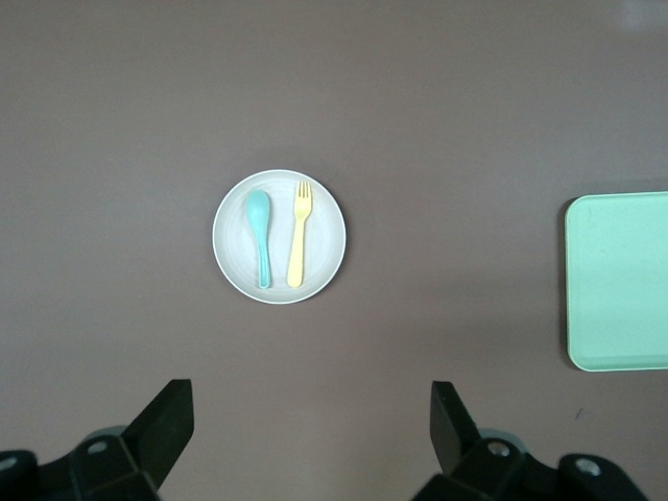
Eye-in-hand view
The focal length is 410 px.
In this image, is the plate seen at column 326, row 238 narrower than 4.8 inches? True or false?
False.
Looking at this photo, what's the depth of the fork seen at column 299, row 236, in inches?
23.5 inches.
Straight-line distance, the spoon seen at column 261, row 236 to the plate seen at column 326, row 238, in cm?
9.6 centimeters.
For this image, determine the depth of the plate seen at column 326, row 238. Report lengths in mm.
601 millimeters.
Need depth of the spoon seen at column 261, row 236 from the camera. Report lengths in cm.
59.8 centimeters.
